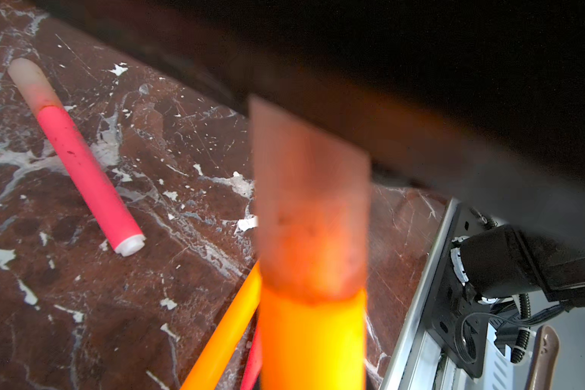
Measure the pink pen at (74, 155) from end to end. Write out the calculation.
Actual size: about 13.8 cm
Edges: (15, 59), (135, 252)
Size in pixels = sqrt((135 - 15)^2 + (252 - 59)^2) = 227 px
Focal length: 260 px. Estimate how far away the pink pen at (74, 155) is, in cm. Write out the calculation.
Distance = focal length * actual size / size in pixels = 260 * 13.8 / 227 = 15.8 cm
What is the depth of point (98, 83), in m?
0.193
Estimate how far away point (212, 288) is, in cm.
16.9
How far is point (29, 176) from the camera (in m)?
0.149
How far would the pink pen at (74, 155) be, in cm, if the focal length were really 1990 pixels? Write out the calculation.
Distance = focal length * actual size / size in pixels = 1990 * 13.8 / 227 = 121.0 cm
